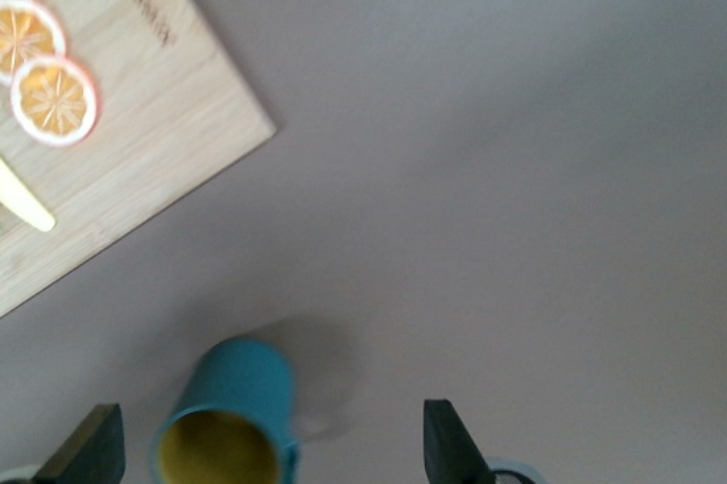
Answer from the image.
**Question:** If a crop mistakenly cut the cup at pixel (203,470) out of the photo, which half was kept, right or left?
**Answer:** right

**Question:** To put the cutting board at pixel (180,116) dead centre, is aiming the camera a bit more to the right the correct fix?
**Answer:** no

